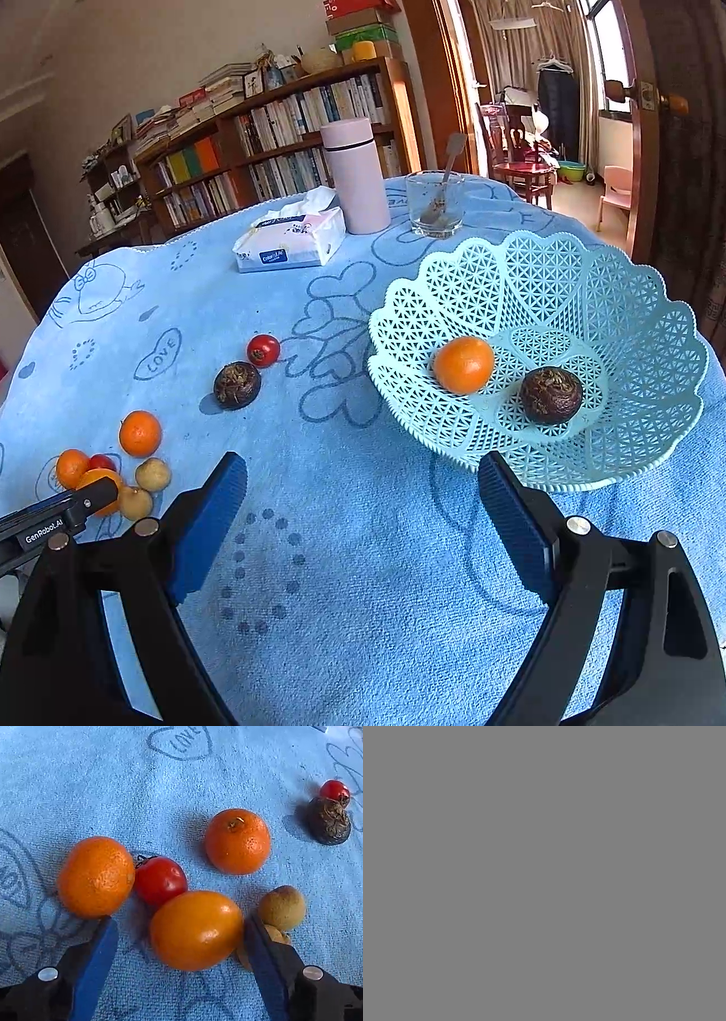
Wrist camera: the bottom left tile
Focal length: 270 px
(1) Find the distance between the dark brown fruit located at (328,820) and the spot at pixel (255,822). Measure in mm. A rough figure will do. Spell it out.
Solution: Eighty millimetres.
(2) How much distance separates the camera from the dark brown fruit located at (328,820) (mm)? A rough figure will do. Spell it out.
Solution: One hundred eighty-two millimetres.
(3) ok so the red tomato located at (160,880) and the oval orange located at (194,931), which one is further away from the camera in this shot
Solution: The red tomato.
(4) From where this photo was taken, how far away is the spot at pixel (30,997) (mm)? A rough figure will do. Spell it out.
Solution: Sixty-five millimetres.
